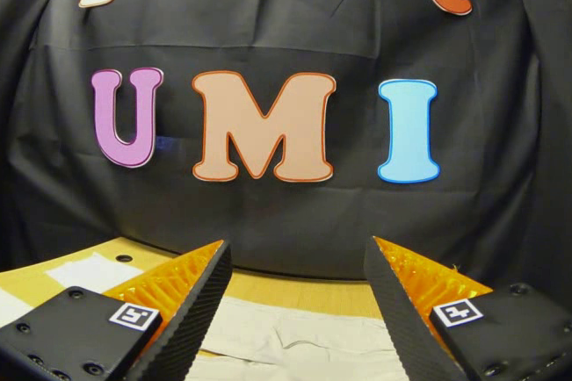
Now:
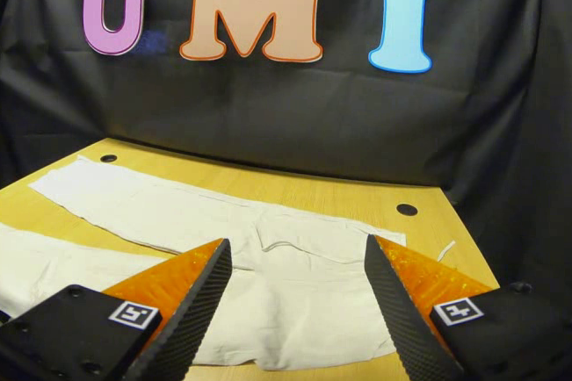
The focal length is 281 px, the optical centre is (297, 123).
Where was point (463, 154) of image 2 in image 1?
[476, 243]
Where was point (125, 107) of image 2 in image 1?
[140, 214]
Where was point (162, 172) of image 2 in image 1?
hidden
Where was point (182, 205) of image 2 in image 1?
hidden
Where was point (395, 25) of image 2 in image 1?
[402, 136]
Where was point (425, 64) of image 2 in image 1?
[434, 171]
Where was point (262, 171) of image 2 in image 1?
[278, 278]
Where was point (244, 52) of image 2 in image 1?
[256, 174]
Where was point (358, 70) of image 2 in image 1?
[368, 185]
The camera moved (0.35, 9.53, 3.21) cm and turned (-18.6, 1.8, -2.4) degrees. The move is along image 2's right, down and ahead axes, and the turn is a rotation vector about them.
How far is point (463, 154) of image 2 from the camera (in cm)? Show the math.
In image 1: (476, 243)
Lens distortion: too large to triangulate
Estimated depth ≈ 70.9 cm
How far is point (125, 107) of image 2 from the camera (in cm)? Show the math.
In image 1: (140, 214)
Lens distortion: too large to triangulate
Estimated depth ≈ 65.0 cm
